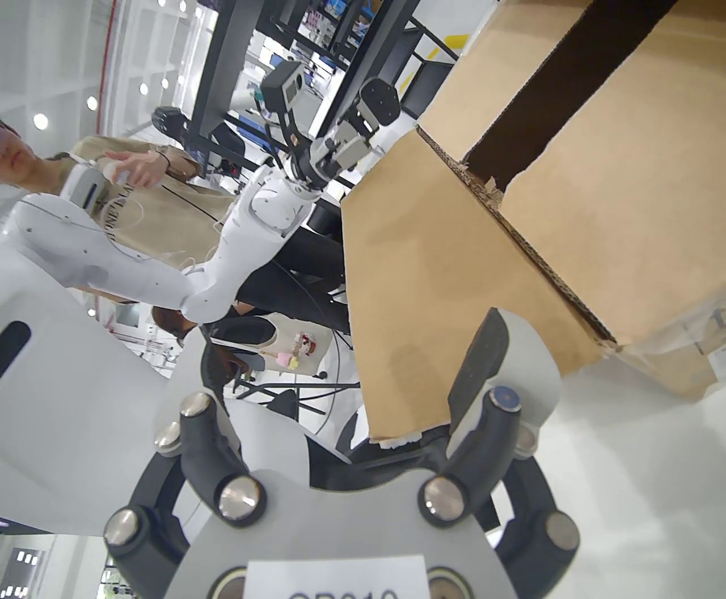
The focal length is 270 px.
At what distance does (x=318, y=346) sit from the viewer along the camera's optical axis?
1.482m

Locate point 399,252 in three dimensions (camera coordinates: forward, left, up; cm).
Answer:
(23.3, -3.7, 4.0)

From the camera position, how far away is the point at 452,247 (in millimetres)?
191

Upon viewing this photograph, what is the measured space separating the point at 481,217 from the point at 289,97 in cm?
31.3

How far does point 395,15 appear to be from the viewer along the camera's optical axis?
0.568 m

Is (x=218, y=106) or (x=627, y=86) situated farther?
(x=218, y=106)

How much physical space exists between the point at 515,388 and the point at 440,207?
0.174m

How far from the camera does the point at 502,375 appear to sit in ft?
0.245

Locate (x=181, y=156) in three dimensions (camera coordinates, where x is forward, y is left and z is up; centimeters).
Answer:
(80.6, 53.4, 44.2)

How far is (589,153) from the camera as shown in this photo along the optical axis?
0.404ft

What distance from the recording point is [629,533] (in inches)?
6.87

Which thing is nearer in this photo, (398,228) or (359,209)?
(398,228)

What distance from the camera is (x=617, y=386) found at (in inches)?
8.30

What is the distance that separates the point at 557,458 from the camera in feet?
0.762

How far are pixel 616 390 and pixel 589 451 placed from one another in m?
0.054

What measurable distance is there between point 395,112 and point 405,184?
7.02 inches

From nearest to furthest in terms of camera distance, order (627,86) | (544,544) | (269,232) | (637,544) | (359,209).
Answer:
(544,544), (627,86), (637,544), (359,209), (269,232)

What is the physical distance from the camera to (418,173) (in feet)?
0.863

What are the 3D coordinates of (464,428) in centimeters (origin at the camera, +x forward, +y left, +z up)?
(7.4, -2.9, -3.5)

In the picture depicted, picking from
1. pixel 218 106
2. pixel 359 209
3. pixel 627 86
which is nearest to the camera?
pixel 627 86

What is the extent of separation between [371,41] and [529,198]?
889mm

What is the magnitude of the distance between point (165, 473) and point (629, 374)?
11.88 inches

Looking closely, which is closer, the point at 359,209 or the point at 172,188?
the point at 359,209
